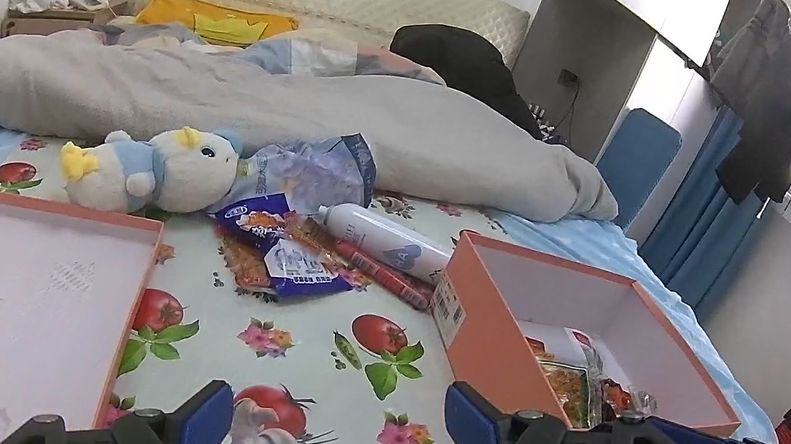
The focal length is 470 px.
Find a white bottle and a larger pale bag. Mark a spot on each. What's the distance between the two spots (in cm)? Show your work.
White bottle: pixel (385, 243), depth ~ 64.3 cm
Larger pale bag: pixel (307, 171), depth ~ 67.2 cm
Difference across the image ~ 15.4 cm
Depth difference = 67.2 - 64.3 = 2.9 cm
Distance = sqrt(difference across the image**2 + depth difference**2) = sqrt(15.4**2 + 2.9**2) = 15.7 cm
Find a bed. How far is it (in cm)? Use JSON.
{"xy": [335, 339], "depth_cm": 51.4}
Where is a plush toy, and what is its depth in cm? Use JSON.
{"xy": [161, 174], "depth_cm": 54.6}
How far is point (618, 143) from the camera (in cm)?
187.5
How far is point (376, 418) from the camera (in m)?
0.440
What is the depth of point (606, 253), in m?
1.031
